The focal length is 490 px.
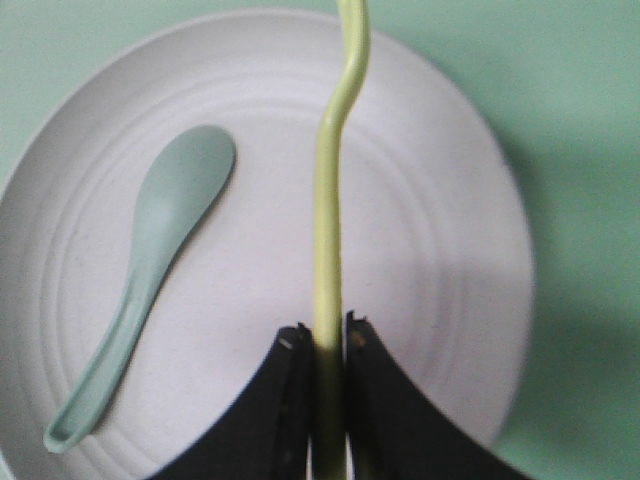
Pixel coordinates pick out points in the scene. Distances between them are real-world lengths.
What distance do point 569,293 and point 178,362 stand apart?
16.7cm

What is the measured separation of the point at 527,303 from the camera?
0.178 meters

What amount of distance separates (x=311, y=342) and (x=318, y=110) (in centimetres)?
14.3

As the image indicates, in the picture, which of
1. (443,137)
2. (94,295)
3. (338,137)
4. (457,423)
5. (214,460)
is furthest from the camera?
(94,295)

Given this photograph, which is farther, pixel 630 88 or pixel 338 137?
pixel 630 88

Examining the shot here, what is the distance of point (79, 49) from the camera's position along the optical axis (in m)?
0.266

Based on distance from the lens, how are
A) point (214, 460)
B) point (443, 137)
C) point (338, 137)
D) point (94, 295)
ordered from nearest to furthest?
point (214, 460), point (338, 137), point (443, 137), point (94, 295)

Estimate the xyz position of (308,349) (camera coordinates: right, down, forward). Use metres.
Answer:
(-0.002, 0.025, 0.100)

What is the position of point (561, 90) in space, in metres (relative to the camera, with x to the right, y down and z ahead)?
(0.106, -0.060, 0.215)

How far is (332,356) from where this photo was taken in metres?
0.107

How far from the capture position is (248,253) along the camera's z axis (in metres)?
0.223

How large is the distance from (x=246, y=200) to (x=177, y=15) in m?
0.110

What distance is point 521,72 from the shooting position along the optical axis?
219 mm

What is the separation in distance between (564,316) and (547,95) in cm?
9.4

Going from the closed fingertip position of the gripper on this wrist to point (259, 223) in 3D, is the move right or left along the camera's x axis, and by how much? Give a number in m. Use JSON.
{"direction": "left", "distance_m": 0.029}

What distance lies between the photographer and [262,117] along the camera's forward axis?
231 mm

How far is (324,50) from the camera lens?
212 mm

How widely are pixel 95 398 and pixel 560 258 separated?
0.206 m

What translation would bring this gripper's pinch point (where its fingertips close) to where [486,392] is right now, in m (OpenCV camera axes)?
(0.058, 0.027, 0.062)

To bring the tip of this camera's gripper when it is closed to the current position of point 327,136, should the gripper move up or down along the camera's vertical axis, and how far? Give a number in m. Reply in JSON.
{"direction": "up", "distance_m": 0.055}

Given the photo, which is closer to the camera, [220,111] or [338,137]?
[338,137]

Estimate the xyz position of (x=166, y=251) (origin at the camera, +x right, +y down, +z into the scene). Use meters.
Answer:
(-0.067, 0.010, 0.219)

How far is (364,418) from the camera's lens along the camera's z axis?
0.261 feet

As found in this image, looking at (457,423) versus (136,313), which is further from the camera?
(136,313)

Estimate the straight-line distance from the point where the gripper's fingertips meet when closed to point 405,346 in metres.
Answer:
0.098

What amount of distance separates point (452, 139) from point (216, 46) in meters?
0.111

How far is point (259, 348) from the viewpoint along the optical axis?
216 millimetres
